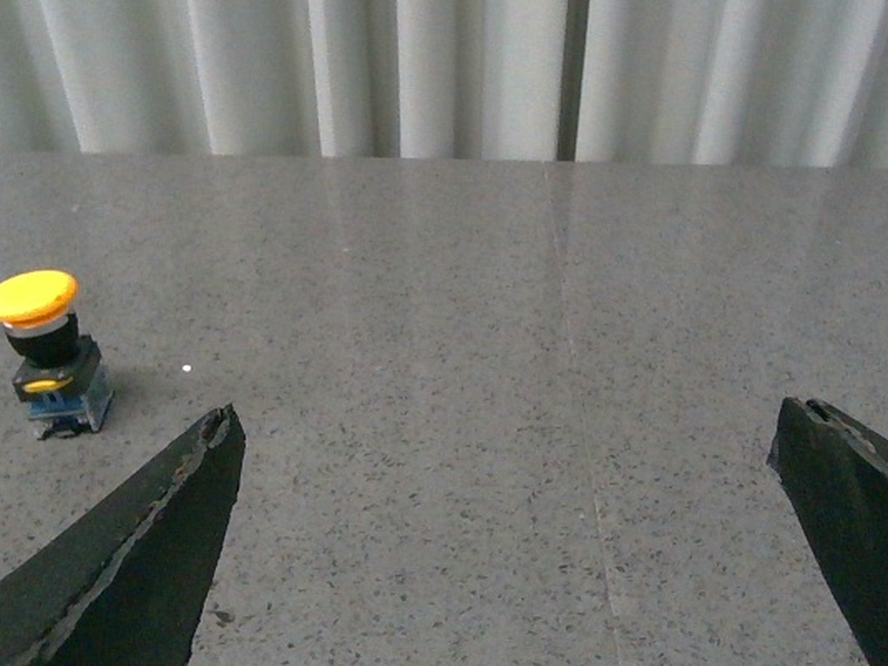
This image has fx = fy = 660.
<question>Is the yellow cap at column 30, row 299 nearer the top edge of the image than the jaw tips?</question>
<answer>Yes.</answer>
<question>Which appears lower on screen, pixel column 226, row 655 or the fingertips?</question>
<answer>In the shot, pixel column 226, row 655 appears lower than the fingertips.</answer>
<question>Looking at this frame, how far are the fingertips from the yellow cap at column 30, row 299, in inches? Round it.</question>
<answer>Close to 11 inches.</answer>
